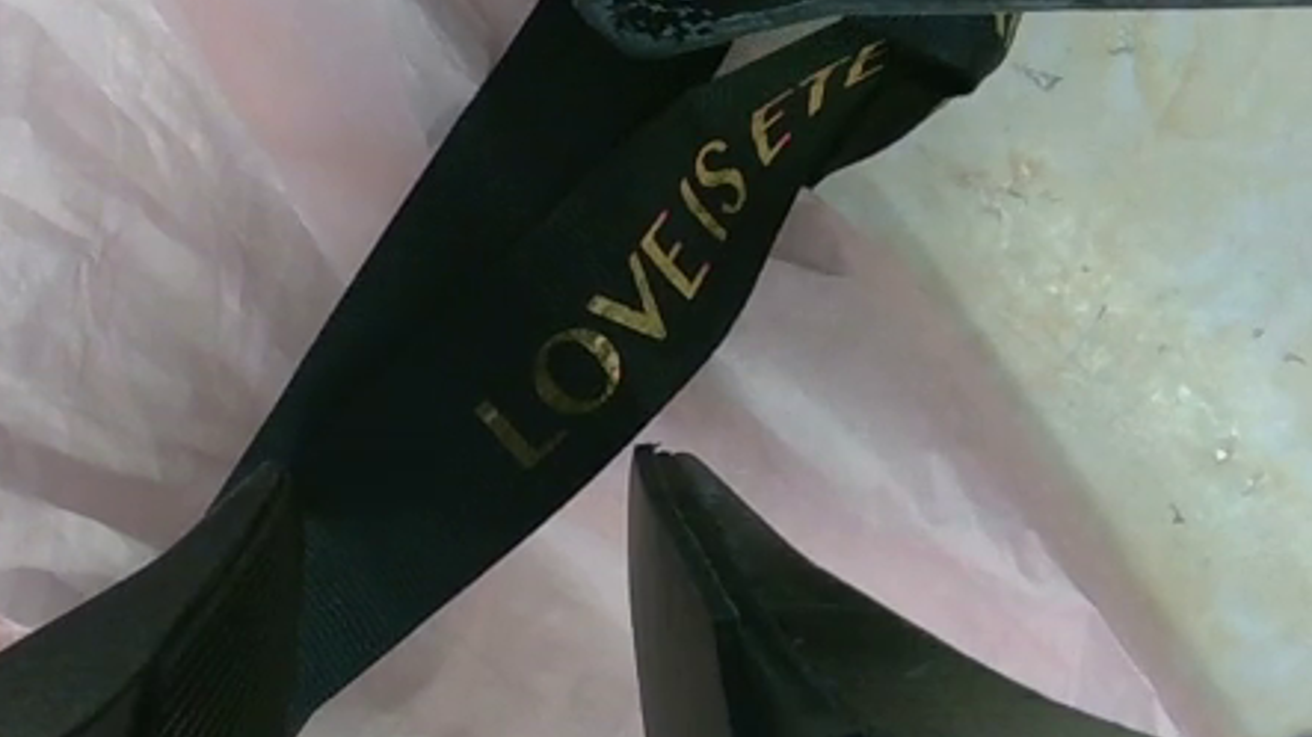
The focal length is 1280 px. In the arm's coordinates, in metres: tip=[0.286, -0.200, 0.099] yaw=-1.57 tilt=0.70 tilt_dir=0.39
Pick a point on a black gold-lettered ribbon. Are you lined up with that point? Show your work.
Black gold-lettered ribbon: at (549, 288)
Going straight down, the gripper lands at: (480, 485)
Error right in the picture ≈ 0.008 m
Error up in the picture ≈ 0.024 m
Picture right, in the arm's axes = (cos(yaw), sin(yaw)) = (cos(-1.57), sin(-1.57)) = (0.001, -1.000)
Picture up, in the arm's axes = (-sin(yaw), cos(yaw)) = (1.000, 0.001)
Move = error right × picture right + error up × picture up = 0.008 × (0.001, -1.000) + 0.024 × (1.000, 0.001) = (0.024, -0.008) m
New position = tip + move = (0.286, -0.200) + (0.024, -0.008) = (0.310, -0.208) m
Length of the move = √(0.024² + (-0.008)²) = 0.025 m
Lined up (within 0.02 m)? 0.025 ≥ 0.02, so no
